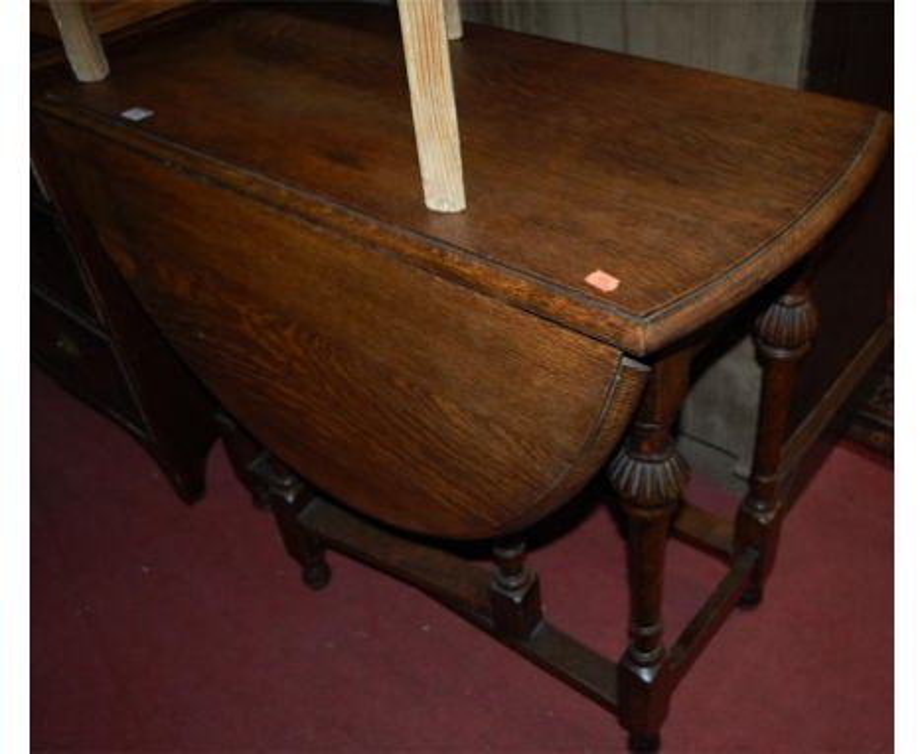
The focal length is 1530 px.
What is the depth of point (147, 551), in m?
3.084
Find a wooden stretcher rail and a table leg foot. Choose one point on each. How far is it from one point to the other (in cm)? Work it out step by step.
Wooden stretcher rail: pixel (461, 595), depth: about 261.7 cm
Table leg foot: pixel (774, 419), depth: about 251.3 cm
Difference across the image: about 60.0 cm
Depth difference = 261.7 - 251.3 = 10.4 cm
Distance = sqrt(difference across the image^2 + depth difference^2) = sqrt(60.0^2 + 10.4^2) = 60.9 cm
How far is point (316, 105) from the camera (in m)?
2.361
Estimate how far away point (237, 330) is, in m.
2.391
